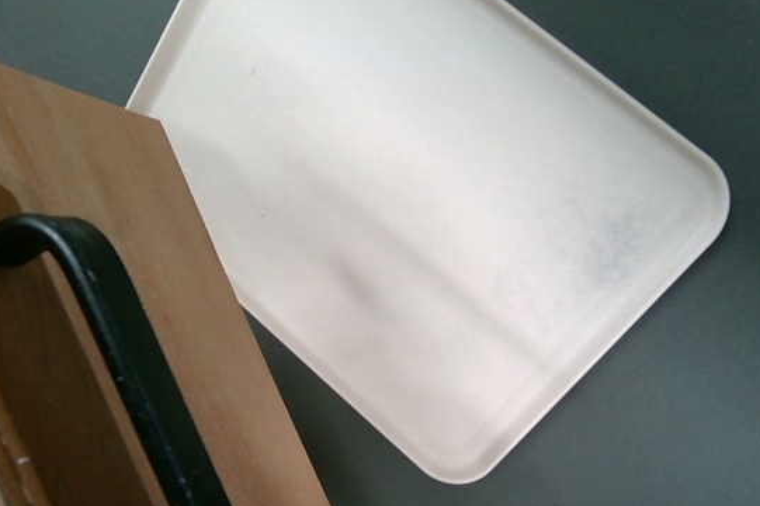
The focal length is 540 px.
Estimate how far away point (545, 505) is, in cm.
37.9
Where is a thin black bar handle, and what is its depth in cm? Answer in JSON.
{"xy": [89, 260], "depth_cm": 12.4}
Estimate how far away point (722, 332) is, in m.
0.329
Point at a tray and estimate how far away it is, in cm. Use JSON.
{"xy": [444, 211], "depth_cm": 36.3}
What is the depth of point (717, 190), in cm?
31.3
